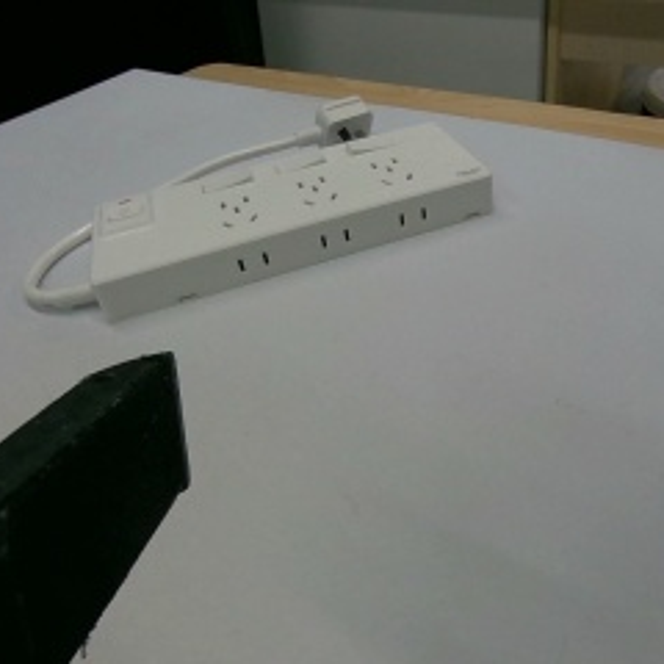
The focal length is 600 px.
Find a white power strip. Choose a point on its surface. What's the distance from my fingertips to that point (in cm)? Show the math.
Where the fingertips would meet: pixel (461, 366), depth ≈ 11.2 cm
White power strip: pixel (192, 239), depth ≈ 30.3 cm
Forward = object depth − fingertip depth = 30.3 − 11.2 = 19.1 cm
Right of the fingertips ≈ -12.1 cm
Down from the fingertips ≈ -5.3 cm
Distance = √(forward² + right² + down²) = √(19.1² + (-12.1)² + (-5.3)²) = 23.2 cm
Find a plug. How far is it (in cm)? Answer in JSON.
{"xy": [344, 117], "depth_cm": 39.3}
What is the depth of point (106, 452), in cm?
7.3
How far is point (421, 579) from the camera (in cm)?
18.2
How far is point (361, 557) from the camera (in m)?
0.189
